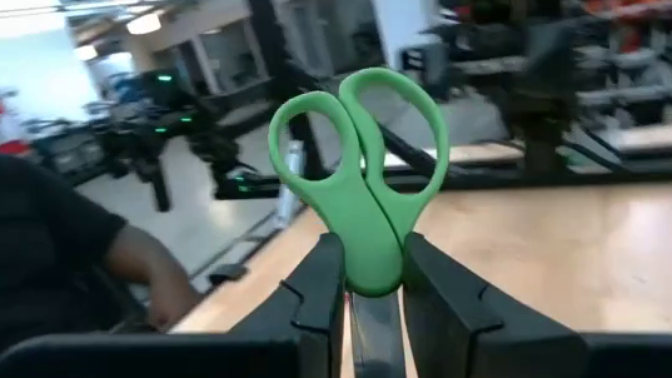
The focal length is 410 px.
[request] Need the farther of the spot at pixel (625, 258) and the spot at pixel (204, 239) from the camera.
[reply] the spot at pixel (204, 239)
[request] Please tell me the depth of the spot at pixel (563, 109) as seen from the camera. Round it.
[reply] 48 centimetres
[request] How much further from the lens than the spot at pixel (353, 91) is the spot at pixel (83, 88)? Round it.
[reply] 344 centimetres
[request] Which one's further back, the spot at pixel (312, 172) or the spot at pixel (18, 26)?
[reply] the spot at pixel (18, 26)
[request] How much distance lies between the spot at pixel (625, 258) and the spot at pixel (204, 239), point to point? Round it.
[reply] 275 centimetres
